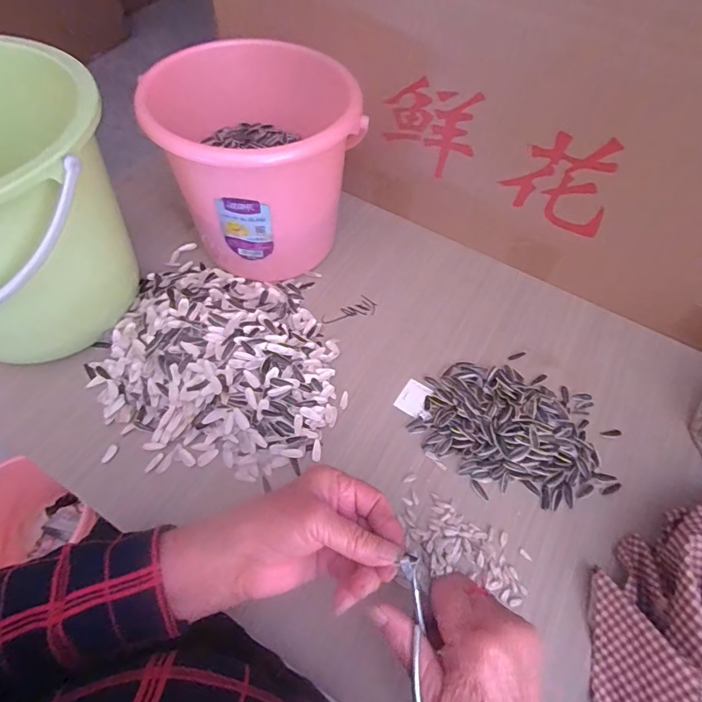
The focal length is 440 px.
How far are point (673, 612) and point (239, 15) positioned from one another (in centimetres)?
78.4

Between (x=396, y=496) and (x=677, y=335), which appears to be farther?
(x=677, y=335)

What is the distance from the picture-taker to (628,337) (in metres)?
0.53

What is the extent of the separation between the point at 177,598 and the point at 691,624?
35.7cm

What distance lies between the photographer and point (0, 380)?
466 millimetres

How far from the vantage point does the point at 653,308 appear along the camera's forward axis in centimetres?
51.4

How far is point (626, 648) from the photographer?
0.34m

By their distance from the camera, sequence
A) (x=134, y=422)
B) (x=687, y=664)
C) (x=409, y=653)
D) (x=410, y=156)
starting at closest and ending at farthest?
(x=409, y=653) < (x=687, y=664) < (x=134, y=422) < (x=410, y=156)

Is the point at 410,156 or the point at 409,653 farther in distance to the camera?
the point at 410,156

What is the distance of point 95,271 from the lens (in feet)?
1.47

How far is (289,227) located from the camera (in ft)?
1.60

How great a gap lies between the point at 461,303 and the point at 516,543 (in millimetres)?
281

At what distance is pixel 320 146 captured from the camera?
420mm

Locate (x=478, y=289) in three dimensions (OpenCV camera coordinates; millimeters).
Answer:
(165, -80, 564)

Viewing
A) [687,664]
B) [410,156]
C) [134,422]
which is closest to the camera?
[687,664]

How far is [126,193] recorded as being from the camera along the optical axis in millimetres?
608

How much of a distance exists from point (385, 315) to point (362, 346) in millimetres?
53

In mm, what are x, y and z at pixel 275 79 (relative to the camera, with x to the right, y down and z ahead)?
(-90, -324, 522)

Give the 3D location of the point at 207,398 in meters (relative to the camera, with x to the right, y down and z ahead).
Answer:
(-0.143, 0.048, 0.434)

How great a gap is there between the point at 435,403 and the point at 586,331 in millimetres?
224

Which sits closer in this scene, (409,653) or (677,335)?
(409,653)

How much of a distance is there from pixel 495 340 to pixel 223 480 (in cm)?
33.7

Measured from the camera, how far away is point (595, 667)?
34.6 centimetres
